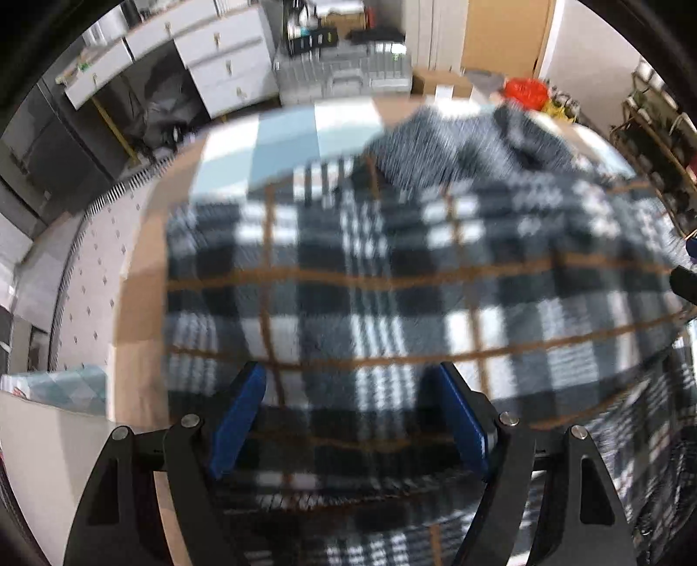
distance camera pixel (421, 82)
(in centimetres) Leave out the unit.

73.9

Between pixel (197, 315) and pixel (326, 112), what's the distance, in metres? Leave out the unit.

0.229

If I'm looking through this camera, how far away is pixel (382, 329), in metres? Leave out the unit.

0.117

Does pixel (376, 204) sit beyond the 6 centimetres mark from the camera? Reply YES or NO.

YES

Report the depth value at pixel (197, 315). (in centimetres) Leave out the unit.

11.9

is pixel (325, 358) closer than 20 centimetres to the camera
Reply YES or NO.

YES

